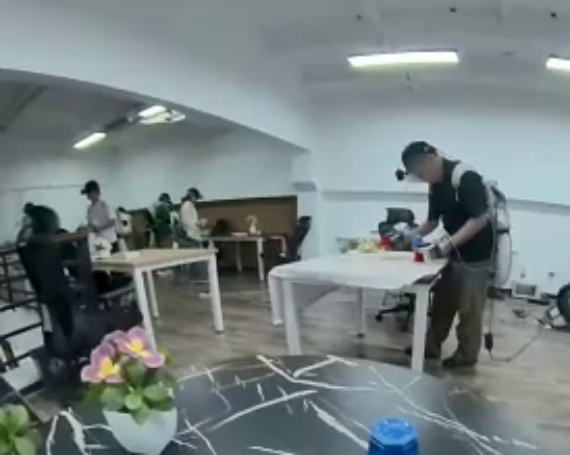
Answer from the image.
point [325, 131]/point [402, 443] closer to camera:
point [402, 443]
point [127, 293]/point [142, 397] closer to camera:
point [142, 397]
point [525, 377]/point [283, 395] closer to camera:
point [283, 395]
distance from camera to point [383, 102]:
4.49 m
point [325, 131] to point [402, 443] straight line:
5.03 m
